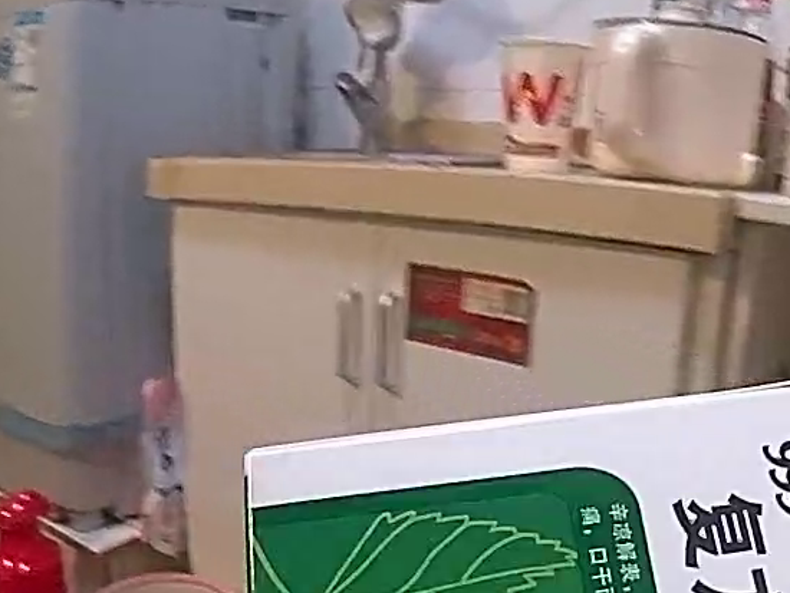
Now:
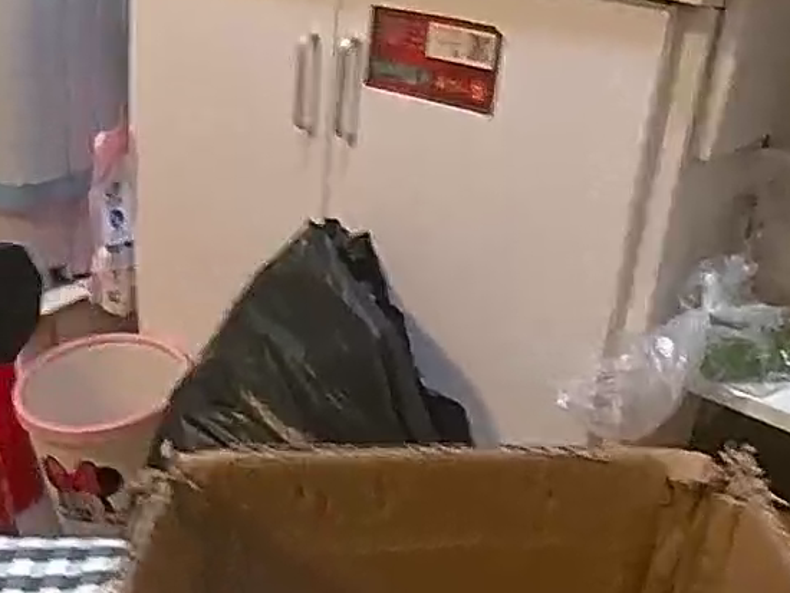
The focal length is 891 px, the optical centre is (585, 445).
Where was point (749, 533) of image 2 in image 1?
out of view
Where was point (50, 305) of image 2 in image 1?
[102, 543]
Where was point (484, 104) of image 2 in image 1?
[520, 355]
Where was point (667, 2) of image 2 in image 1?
[684, 251]
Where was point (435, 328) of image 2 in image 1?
hidden
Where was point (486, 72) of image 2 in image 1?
[520, 325]
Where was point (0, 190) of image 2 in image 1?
[50, 429]
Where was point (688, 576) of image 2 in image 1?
out of view
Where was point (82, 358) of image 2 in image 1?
out of view
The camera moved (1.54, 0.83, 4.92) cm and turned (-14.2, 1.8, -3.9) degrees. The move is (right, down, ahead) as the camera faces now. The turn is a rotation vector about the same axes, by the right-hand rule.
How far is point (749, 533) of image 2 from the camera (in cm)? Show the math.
Match in image 1: out of view, so can't triangulate
Estimated depth ≈ 33.5 cm
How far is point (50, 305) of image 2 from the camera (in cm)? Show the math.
Match in image 1: (102, 543)
Lens distortion: too large to triangulate
Estimated depth ≈ 103.8 cm
